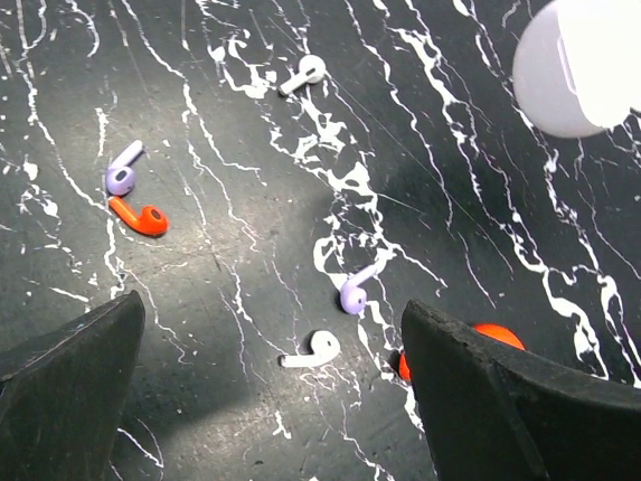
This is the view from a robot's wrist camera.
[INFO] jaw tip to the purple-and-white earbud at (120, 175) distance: 115 mm.
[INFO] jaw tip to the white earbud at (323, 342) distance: 99 mm.
